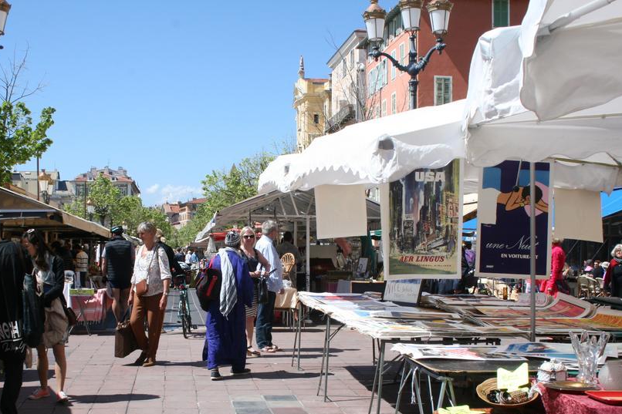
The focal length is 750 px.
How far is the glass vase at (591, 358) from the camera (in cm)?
369.9
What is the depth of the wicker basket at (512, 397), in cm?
383.4
